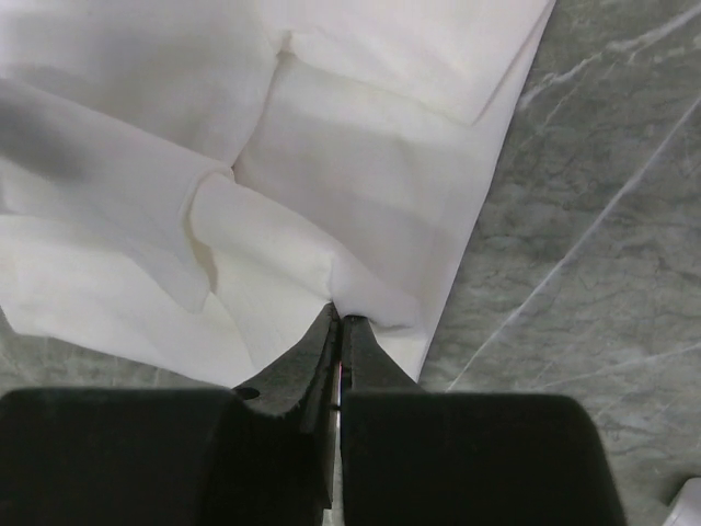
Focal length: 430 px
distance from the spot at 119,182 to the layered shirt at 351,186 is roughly 96 millimeters
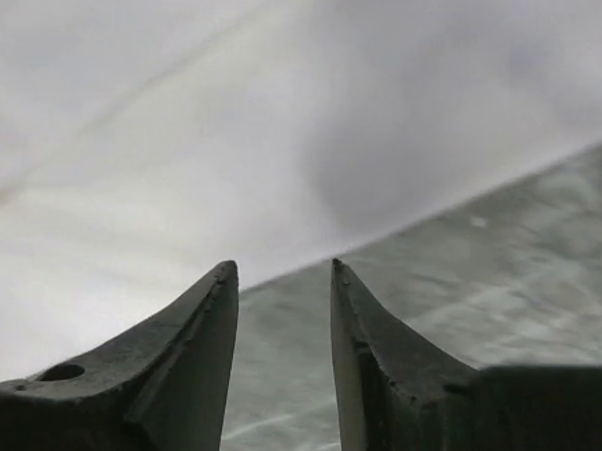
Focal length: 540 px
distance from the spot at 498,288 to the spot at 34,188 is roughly 193 millimeters
